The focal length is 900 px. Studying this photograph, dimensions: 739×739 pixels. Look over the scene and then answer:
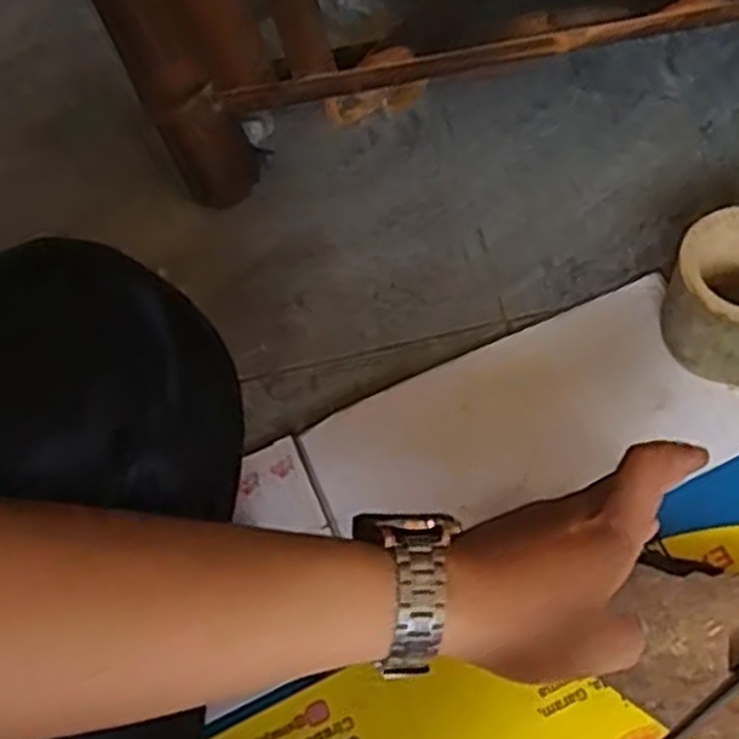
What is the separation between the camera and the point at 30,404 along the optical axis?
15.00 inches

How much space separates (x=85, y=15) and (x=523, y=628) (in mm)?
703

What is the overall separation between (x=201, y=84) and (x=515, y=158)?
0.25 m

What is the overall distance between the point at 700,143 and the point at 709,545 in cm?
33.1

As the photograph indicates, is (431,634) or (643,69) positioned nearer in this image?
(431,634)

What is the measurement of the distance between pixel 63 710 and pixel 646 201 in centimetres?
51.4

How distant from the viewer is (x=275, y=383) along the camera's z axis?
641 mm

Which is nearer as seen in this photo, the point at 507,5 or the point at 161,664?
the point at 161,664

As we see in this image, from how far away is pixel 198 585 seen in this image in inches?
13.64

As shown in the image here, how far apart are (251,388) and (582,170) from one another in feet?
0.99

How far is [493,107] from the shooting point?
728 mm

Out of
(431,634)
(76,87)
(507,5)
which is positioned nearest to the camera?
(431,634)

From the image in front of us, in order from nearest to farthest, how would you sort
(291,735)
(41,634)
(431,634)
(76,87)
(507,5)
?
(41,634) → (431,634) → (291,735) → (507,5) → (76,87)

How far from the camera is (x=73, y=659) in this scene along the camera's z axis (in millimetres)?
331

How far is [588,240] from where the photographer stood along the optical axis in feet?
2.12

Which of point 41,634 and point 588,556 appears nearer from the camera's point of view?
point 41,634

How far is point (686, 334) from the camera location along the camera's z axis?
21.93 inches

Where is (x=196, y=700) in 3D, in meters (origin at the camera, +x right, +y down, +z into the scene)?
(-0.064, 0.125, 0.357)

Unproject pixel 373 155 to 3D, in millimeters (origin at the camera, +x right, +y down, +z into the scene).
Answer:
(5, -172, 726)

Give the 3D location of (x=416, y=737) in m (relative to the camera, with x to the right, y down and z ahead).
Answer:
(0.027, 0.203, 0.509)

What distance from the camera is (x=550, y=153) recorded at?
0.71 meters

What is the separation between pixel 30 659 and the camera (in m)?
0.32

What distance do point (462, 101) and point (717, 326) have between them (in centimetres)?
31.3
